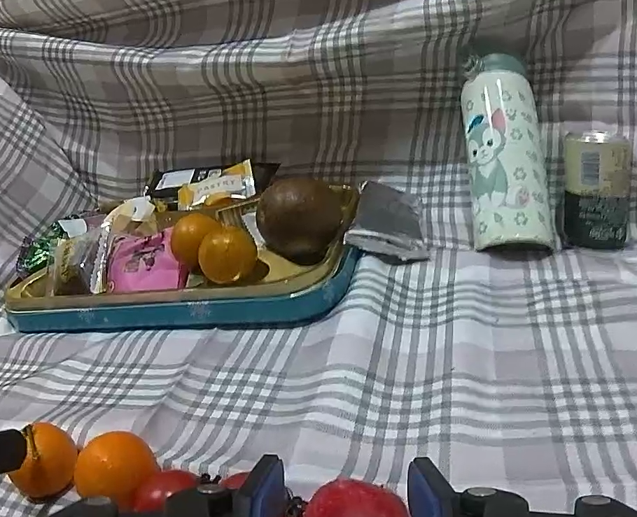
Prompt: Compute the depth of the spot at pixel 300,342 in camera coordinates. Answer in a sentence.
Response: The camera sees the spot at pixel 300,342 at a depth of 31.6 cm.

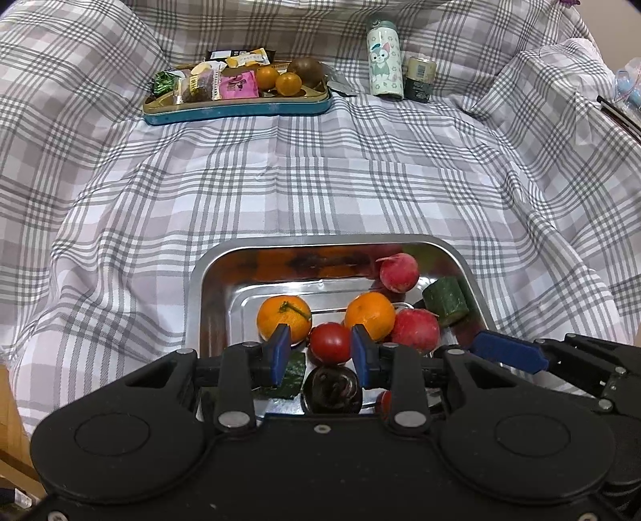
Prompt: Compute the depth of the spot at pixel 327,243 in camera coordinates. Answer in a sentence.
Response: The camera sees the spot at pixel 327,243 at a depth of 25.8 cm.

